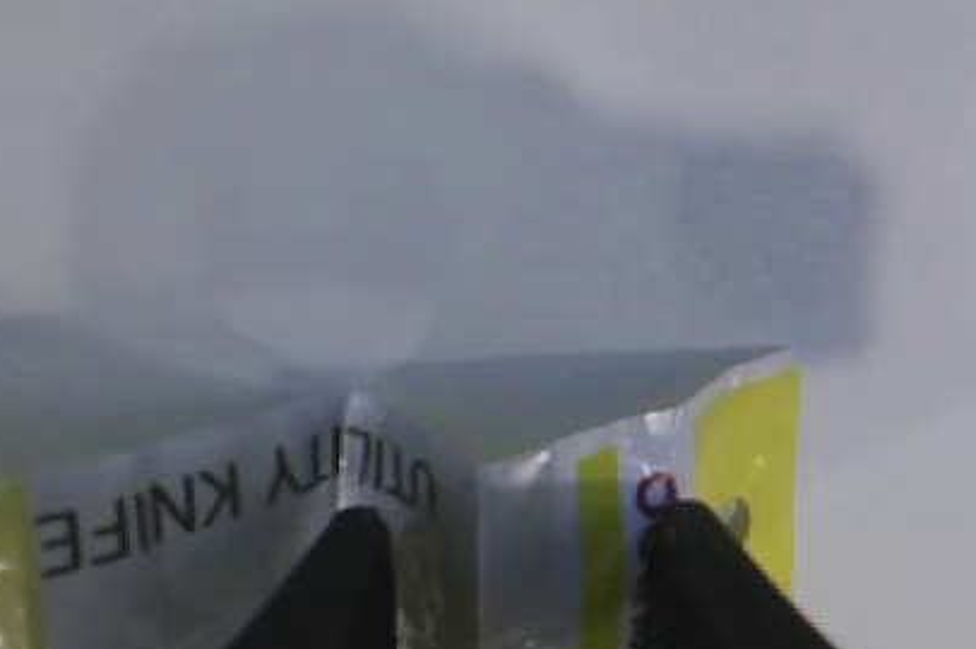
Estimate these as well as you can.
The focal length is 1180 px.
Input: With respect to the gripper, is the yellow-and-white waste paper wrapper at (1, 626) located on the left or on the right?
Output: Should be left.
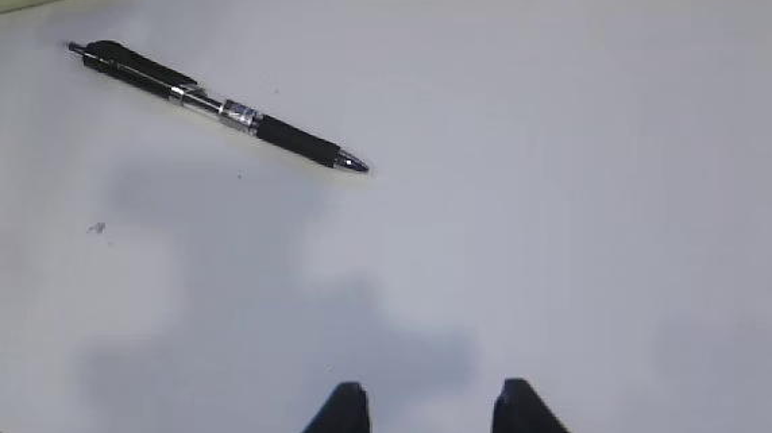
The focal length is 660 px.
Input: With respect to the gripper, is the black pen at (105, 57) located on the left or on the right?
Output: Should be left.
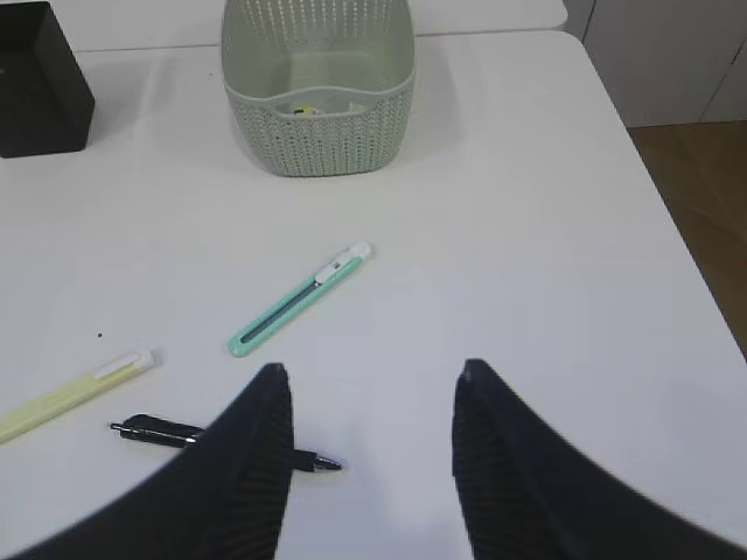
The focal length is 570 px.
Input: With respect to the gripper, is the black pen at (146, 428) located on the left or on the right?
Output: Should be left.
